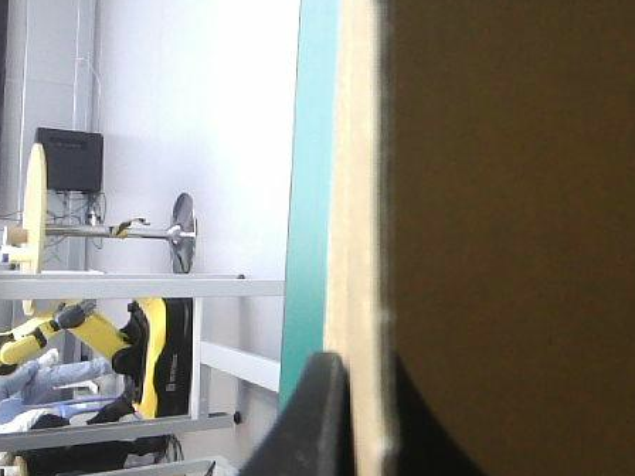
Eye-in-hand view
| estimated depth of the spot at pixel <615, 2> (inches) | 6.7 |
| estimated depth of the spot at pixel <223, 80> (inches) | 110.8 |
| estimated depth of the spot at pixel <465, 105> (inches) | 6.1 |
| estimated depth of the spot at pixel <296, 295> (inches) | 22.7 |
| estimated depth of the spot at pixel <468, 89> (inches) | 6.1 |
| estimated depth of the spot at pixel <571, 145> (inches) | 6.5 |
